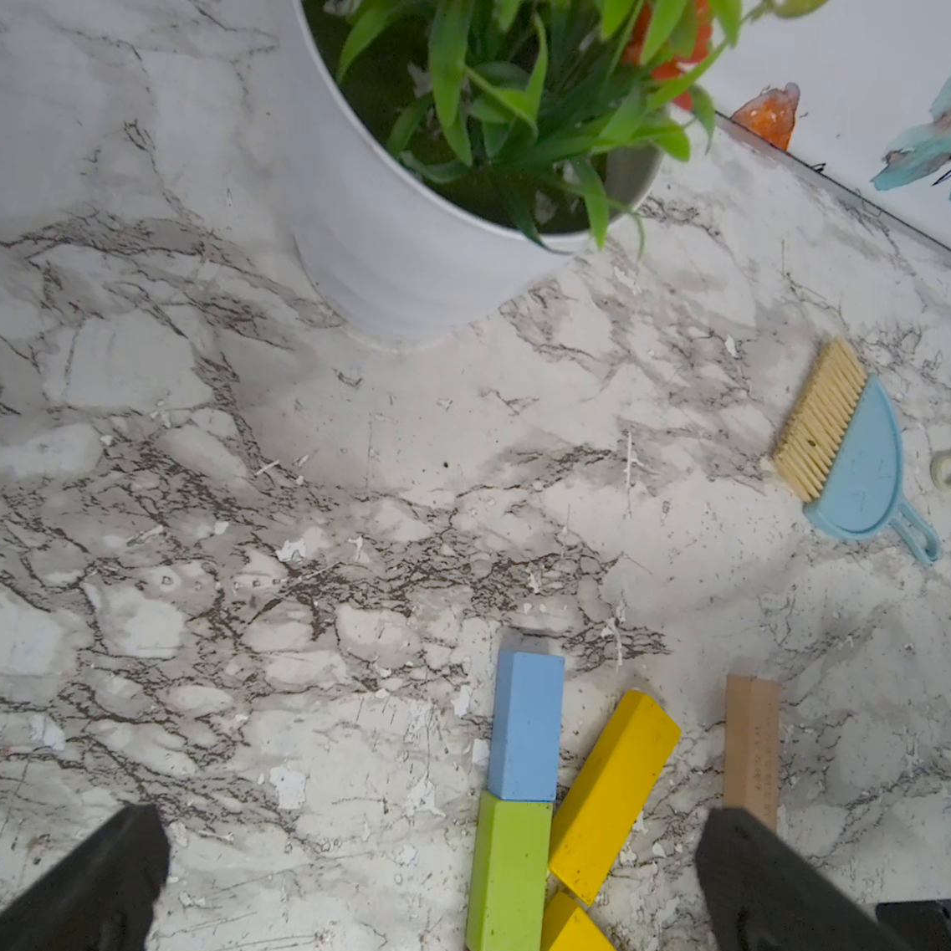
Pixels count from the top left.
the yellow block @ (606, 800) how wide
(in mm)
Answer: Somewhere near 34 mm.
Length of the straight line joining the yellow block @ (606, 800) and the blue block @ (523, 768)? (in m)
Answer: They're about 0.048 m apart.
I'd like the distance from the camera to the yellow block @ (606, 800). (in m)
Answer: The depth is 0.265 m.
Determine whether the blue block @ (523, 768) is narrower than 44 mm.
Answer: yes
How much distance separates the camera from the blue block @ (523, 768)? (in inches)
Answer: The blue block @ (523, 768) sits about 9.9 in away.
